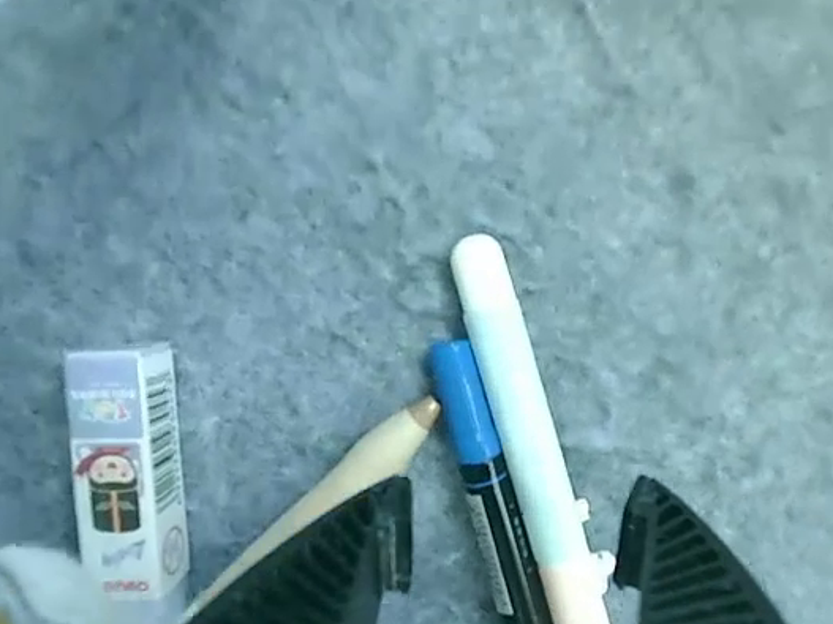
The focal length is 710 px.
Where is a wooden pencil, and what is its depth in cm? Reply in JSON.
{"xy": [369, 460], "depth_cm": 15.3}
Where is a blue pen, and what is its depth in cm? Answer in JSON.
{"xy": [465, 419], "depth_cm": 15.1}
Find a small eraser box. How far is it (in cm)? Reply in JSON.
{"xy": [124, 466], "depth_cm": 14.3}
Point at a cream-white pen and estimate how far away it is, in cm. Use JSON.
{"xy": [512, 372], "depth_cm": 14.9}
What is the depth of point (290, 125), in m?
0.149
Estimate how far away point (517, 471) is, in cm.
15.2
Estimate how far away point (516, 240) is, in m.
0.153
